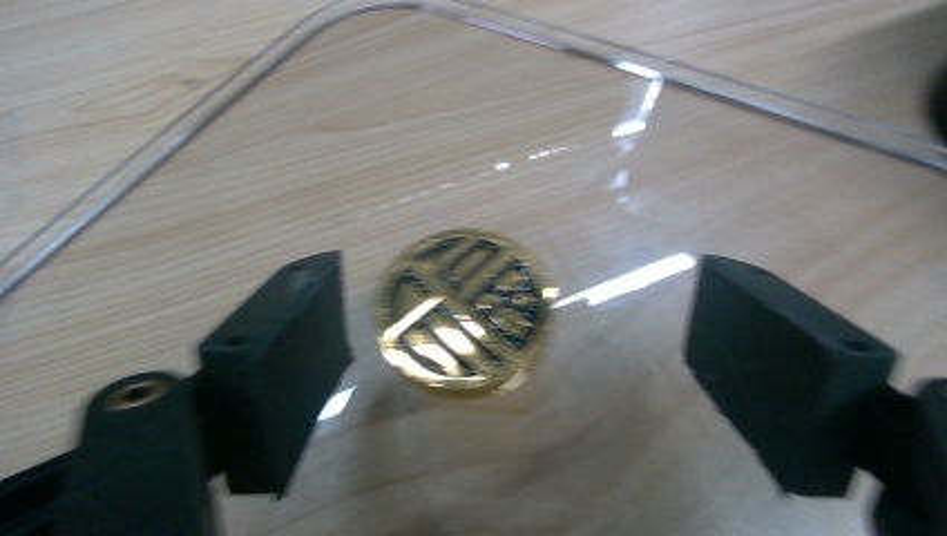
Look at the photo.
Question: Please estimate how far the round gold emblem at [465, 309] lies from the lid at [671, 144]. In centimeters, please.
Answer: 10.2cm.

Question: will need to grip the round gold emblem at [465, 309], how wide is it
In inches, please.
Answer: 1.2in.

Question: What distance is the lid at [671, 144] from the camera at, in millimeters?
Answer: 153mm.

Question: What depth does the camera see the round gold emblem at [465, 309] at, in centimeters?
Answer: 8.9cm.

